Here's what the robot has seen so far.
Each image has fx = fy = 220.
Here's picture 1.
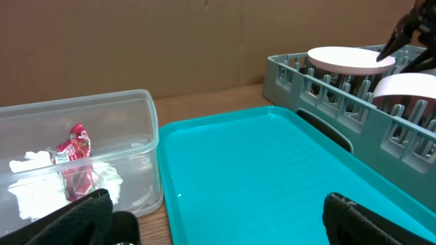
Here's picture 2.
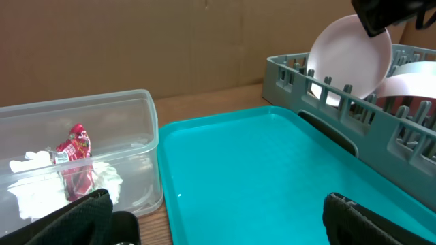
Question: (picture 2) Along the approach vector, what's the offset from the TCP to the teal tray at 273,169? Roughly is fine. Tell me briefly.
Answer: Approximately 8 inches.

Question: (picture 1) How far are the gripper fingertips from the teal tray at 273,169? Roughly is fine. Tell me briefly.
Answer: Something like 11 inches.

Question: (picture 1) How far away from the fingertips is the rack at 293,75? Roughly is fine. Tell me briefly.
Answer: That's about 17 inches.

